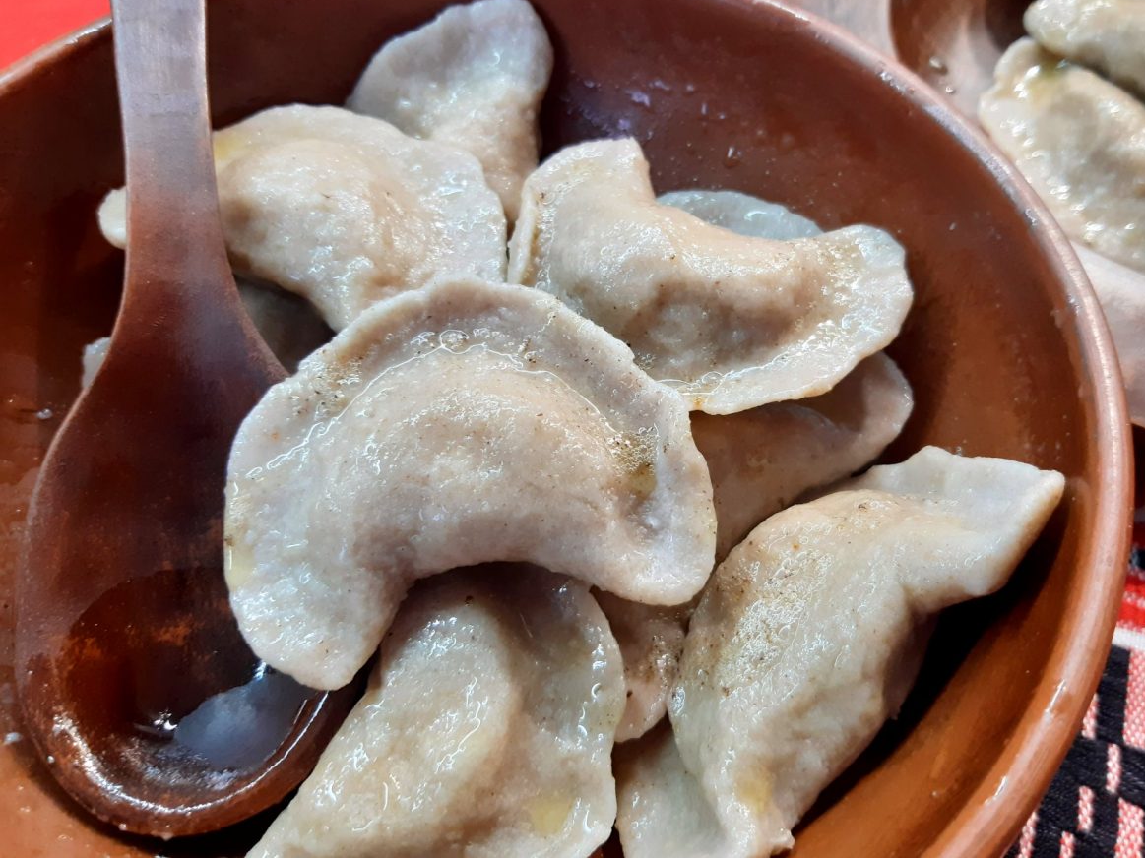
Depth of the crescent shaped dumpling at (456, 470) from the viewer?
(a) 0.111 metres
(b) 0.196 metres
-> b
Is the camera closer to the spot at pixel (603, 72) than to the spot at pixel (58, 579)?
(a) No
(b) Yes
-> a
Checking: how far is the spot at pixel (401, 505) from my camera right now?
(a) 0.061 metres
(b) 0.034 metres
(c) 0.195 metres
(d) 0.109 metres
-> c
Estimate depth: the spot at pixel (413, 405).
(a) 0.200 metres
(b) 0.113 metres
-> a
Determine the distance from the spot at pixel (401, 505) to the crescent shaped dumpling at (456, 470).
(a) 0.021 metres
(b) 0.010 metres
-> b
